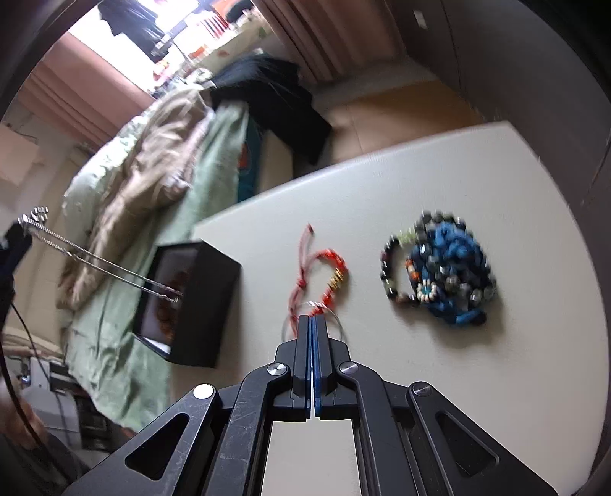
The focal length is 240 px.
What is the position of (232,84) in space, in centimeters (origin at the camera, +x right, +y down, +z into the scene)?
(-23.8, -55.4, 54.7)

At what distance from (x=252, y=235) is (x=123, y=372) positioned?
1.232 feet

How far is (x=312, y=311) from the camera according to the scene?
18.5cm

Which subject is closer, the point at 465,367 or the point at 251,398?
the point at 251,398

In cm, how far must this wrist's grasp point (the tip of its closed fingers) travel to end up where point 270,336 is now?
7.9

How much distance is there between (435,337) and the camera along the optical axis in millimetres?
135

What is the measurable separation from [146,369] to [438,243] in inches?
15.38

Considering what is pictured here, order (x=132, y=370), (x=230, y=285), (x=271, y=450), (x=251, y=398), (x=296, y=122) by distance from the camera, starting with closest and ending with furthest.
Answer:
(x=251, y=398) < (x=271, y=450) < (x=230, y=285) < (x=132, y=370) < (x=296, y=122)

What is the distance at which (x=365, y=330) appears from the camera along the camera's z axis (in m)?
0.161

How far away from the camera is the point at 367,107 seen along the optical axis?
3.055 feet

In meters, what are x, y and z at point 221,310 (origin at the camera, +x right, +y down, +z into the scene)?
(-0.087, 0.047, 0.219)

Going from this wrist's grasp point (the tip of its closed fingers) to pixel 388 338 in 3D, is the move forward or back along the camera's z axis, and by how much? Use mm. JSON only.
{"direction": "forward", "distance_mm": 21}

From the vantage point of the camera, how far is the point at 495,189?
14.3cm

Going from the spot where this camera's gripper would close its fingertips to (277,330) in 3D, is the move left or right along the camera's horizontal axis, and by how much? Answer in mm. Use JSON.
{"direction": "left", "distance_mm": 28}

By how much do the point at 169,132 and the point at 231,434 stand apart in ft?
2.345

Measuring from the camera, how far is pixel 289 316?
0.194 metres

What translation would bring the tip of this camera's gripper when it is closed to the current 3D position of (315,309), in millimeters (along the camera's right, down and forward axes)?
(4, 1, 56)

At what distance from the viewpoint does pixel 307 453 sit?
138 mm

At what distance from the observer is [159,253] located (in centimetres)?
24.6

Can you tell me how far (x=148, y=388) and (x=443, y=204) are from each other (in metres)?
0.421

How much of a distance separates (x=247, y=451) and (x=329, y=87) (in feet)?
5.274

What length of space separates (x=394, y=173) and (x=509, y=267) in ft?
0.431

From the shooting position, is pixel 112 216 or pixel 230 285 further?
pixel 112 216

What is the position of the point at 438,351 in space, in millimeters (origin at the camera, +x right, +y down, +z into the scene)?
(85, 59, 130)

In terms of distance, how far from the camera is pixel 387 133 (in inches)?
31.93

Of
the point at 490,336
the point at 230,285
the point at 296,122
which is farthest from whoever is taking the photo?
the point at 296,122

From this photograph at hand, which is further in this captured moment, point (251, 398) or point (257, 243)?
point (257, 243)
